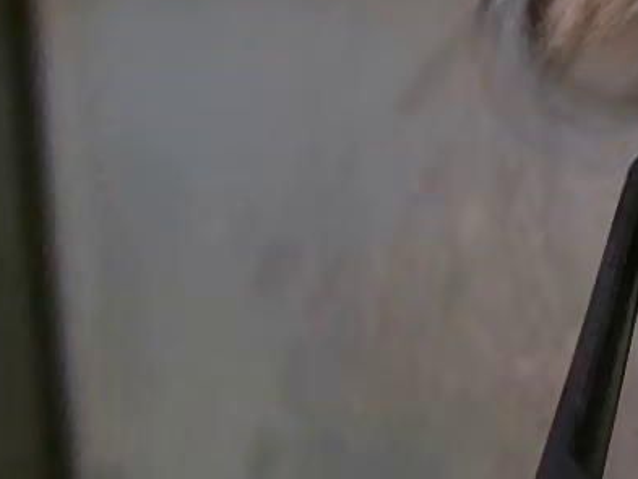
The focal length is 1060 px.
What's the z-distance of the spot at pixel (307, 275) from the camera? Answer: The spot at pixel (307, 275) sits about 0.467 m away.
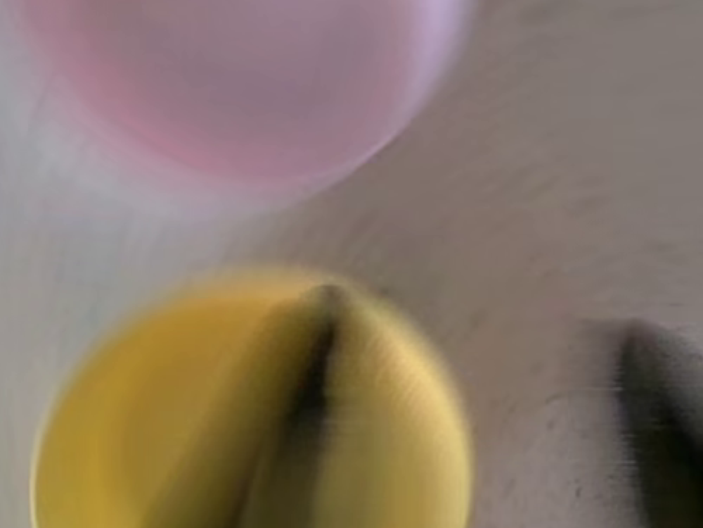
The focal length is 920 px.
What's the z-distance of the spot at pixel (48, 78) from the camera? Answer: The spot at pixel (48, 78) sits about 0.271 m away.
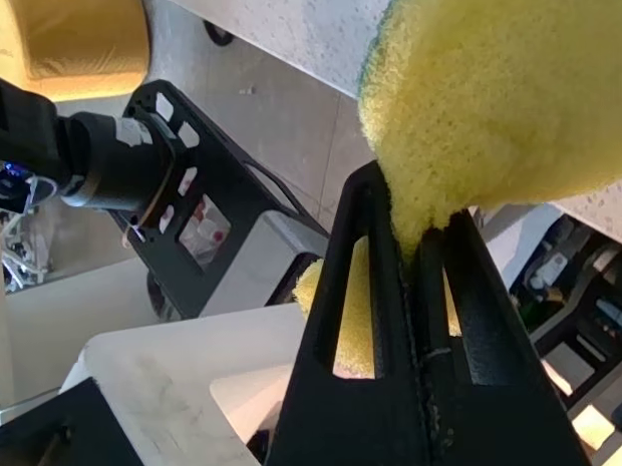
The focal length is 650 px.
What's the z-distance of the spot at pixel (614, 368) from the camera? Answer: The spot at pixel (614, 368) sits about 0.914 m away.
